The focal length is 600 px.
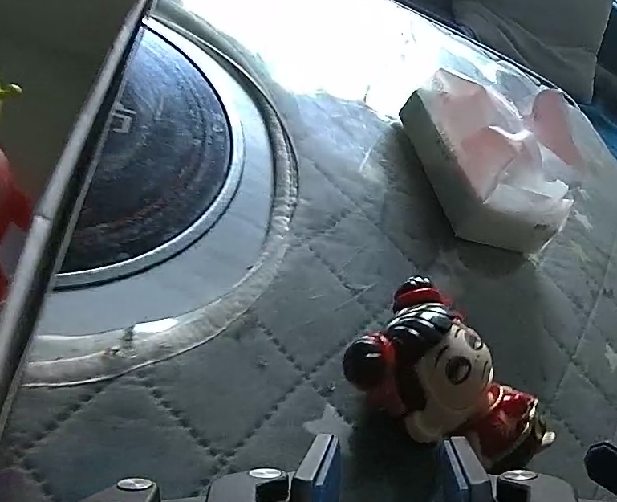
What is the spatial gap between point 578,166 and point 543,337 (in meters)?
0.119

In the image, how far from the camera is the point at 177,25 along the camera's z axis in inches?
15.29

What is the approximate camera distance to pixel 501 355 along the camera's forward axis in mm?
318

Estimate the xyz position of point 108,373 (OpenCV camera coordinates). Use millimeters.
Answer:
(-74, 43, 208)

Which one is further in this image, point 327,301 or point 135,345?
point 327,301

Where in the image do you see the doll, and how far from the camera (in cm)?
(452, 376), 22.1 cm

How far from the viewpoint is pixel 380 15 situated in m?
0.572

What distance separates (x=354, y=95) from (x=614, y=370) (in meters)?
0.272

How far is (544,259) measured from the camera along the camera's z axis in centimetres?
41.0

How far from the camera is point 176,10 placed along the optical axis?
0.397 meters

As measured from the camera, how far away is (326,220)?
0.322 m

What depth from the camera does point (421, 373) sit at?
8.68 inches

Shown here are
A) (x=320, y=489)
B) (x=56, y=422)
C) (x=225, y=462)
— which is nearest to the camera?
(x=320, y=489)

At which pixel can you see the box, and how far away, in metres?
(91, 127), 0.188 metres

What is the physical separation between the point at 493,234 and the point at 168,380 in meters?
0.235

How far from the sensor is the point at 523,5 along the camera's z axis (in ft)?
5.826

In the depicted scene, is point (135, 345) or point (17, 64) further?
point (17, 64)

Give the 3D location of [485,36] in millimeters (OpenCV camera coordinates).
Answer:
(546, -701, 1776)
